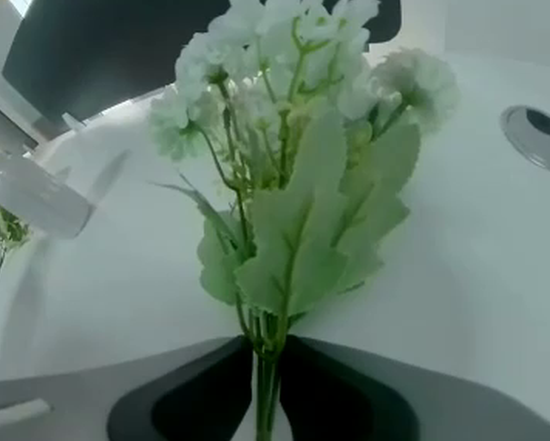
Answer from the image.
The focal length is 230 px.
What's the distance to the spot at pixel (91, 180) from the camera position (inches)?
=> 11 in
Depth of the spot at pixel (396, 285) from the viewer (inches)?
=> 4 in
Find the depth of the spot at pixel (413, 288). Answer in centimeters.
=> 10 cm
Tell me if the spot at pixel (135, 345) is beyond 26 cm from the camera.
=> nope
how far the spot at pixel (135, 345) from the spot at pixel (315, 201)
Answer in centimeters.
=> 14 cm
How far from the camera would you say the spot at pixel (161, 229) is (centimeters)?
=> 17 cm
